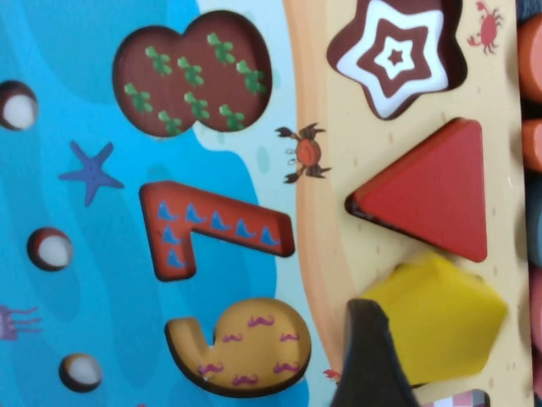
The segment joining the red triangle at (436, 191) and the spot at (104, 95) has a length of 3 inches.
The distance between the camera and the red triangle at (436, 191) comes out to 5 inches.
The spot at (375, 247) appears at a camera distance of 5 inches.
In this image, the depth of the spot at (262, 133) is roughly 5 inches.
The range from the camera to the spot at (287, 174) is 5 inches.
The camera is separated from the spot at (477, 61) by 5 inches.
